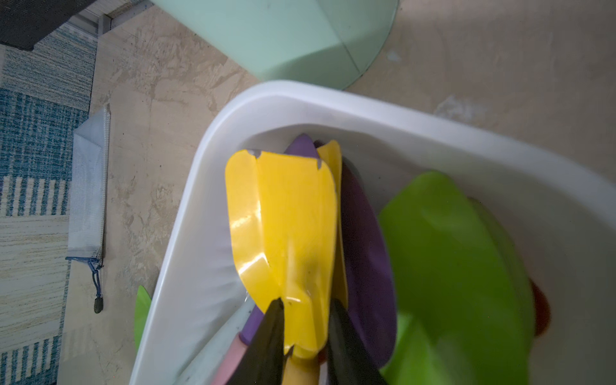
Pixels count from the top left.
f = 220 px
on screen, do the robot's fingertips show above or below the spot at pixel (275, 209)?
Below
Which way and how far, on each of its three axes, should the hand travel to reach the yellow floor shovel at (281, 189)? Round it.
0 inches to the left, 2 inches up and 1 inch forward
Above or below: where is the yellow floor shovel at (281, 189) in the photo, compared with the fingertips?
Above
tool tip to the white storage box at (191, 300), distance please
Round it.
Roughly 4 inches
